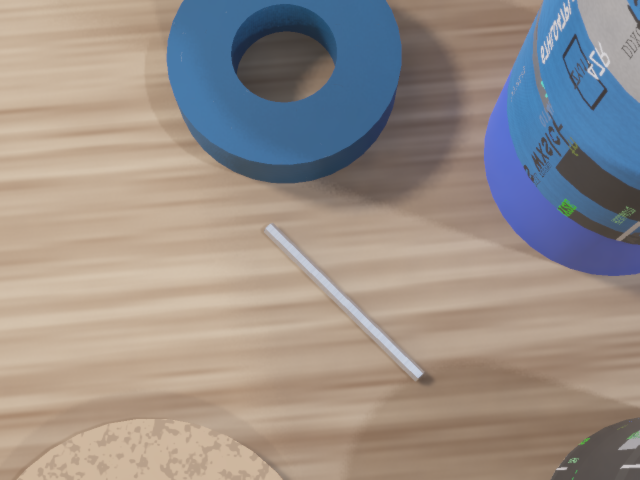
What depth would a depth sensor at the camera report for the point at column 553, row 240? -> roughly 28.3 cm
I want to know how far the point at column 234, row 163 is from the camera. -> roughly 29.6 cm
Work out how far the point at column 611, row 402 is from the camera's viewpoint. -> roughly 28.9 cm
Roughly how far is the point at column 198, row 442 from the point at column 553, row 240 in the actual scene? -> roughly 11.8 cm
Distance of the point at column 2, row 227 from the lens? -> roughly 30.2 cm
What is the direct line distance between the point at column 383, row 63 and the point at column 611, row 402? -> roughly 12.1 cm
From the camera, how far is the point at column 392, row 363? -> roughly 29.2 cm
